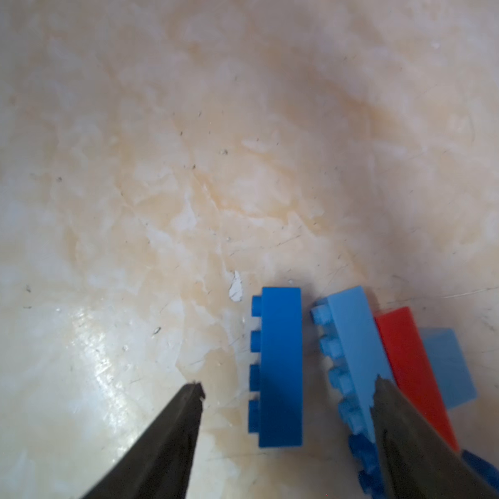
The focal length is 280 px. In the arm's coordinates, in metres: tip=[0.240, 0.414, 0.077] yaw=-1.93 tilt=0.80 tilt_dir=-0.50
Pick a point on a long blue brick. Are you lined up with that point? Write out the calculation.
Long blue brick: at (277, 375)
Going straight down, the gripper lands at: (275, 392)
Gap right in the picture ≈ 0.001 m
Gap up in the picture ≈ 0.007 m
Picture right, in the arm's axes = (cos(yaw), sin(yaw)) = (cos(-1.93), sin(-1.93)) = (-0.352, -0.936)
Picture up, in the arm's axes = (-sin(yaw), cos(yaw)) = (0.936, -0.352)
Move = gap right × picture right + gap up × picture up = 0.001 × (-0.352, -0.936) + 0.007 × (0.936, -0.352) = (0.006, -0.003) m
Target = tip + move = (0.240, 0.414) + (0.006, -0.003) = (0.246, 0.411) m
Length of the move = √(0.006² + (-0.003)²) = 0.007 m
Lined up (within 0.02 m)? 0.007 < 0.02, so yes
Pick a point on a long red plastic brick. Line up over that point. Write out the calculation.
Long red plastic brick: at (412, 373)
Going straight down, the gripper lands at: (275, 392)
Gap right in the picture ≈ 0.066 m
Gap up in the picture ≈ 0.008 m
Picture right, in the arm's axes = (cos(yaw), sin(yaw)) = (cos(-1.93), sin(-1.93)) = (-0.352, -0.936)
Picture up, in the arm's axes = (-sin(yaw), cos(yaw)) = (0.936, -0.352)
Move = gap right × picture right + gap up × picture up = 0.066 × (-0.352, -0.936) + 0.008 × (0.936, -0.352) = (-0.016, -0.065) m
Target = tip + move = (0.240, 0.414) + (-0.016, -0.065) = (0.224, 0.349) m
Length of the move = √((-0.016)² + (-0.065)²) = 0.067 m
Lined up to begin with (within 0.02 m)? 0.067 ≥ 0.02, so no
